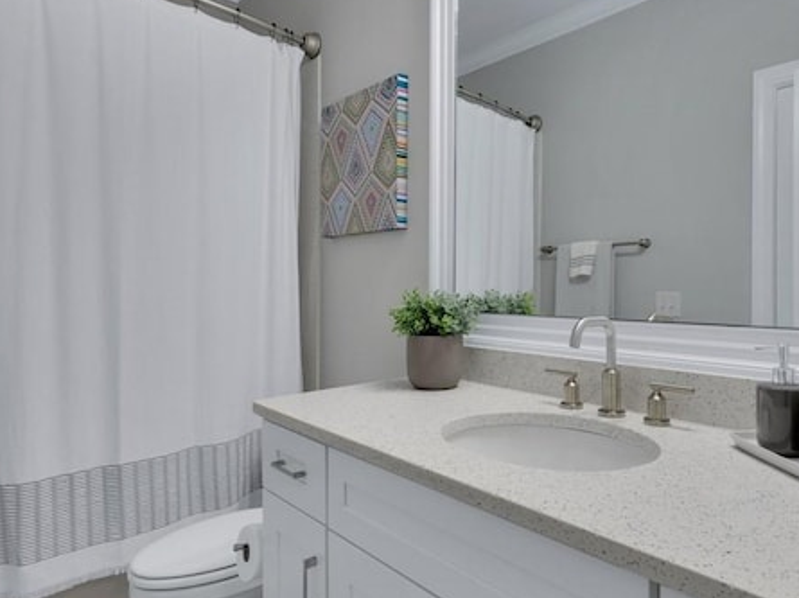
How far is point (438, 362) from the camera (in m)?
1.307
